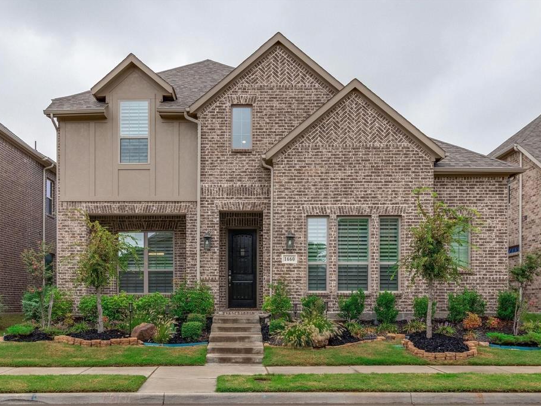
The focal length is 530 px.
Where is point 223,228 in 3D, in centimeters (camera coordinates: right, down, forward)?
(-141, 75, 1569)

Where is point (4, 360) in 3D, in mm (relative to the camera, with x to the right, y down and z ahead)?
(-5276, 3130, 10458)

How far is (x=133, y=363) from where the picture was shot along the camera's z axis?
10.4 metres

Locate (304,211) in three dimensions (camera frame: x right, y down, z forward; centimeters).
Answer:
(91, 22, 1398)

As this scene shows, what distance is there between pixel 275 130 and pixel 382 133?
119 inches

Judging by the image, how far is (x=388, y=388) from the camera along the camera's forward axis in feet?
27.4

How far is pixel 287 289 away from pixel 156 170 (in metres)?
5.20

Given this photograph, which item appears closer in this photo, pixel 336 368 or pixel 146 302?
pixel 336 368

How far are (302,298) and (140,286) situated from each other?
5278 millimetres

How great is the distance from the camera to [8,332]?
1262 centimetres

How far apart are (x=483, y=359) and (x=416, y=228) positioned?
3.12m

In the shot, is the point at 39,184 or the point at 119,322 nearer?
the point at 119,322

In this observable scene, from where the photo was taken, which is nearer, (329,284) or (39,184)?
(329,284)

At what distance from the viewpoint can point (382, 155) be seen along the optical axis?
555 inches

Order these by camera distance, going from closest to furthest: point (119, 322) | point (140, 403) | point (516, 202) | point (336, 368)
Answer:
1. point (140, 403)
2. point (336, 368)
3. point (119, 322)
4. point (516, 202)

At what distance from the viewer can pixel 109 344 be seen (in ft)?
38.8

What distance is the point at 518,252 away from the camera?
19.2m

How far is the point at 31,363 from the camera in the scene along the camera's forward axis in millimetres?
10363

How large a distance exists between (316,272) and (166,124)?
6145mm

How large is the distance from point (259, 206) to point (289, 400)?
745 centimetres

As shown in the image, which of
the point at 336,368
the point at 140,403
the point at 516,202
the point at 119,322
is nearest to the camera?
the point at 140,403

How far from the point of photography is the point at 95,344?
1178cm

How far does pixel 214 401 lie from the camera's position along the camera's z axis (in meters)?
8.06
